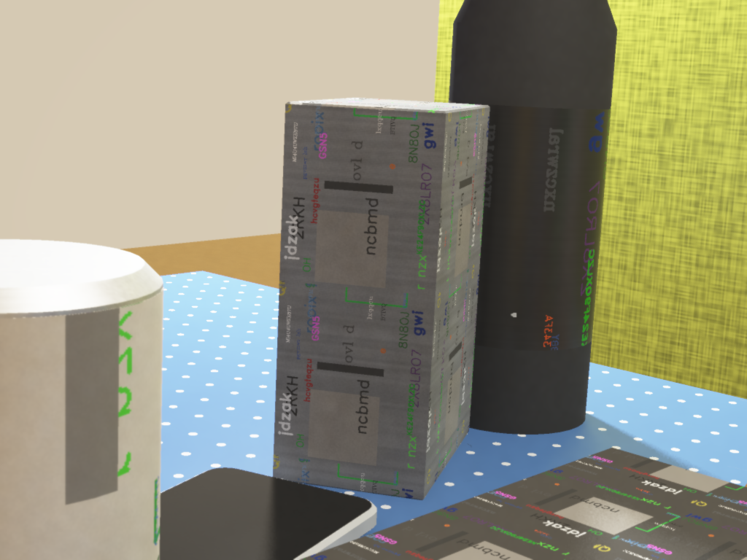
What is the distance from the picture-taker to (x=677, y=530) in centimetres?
37.0

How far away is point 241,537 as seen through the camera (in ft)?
1.314

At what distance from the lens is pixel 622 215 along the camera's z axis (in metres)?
0.998

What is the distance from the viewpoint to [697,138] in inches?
37.22

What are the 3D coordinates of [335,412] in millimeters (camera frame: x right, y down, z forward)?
(-15, 52, 467)

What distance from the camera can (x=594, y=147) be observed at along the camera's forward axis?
1.779 ft

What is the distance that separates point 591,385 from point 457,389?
0.513 feet

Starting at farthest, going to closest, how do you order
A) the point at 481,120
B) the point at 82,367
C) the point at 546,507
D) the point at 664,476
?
the point at 481,120, the point at 664,476, the point at 546,507, the point at 82,367

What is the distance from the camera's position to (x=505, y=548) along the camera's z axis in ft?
1.148

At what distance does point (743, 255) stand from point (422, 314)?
0.549 meters

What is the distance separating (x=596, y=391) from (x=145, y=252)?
491.2 centimetres

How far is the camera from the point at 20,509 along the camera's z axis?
22.8 cm

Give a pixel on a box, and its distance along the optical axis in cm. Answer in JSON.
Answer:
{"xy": [377, 291], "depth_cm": 45.5}

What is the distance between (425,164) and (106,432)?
0.754ft

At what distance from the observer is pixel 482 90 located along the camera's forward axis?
1.756 ft

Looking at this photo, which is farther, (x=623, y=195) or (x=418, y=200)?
(x=623, y=195)

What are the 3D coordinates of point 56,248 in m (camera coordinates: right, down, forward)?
(-0.071, -0.007, 0.269)

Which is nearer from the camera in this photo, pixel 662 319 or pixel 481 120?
pixel 481 120
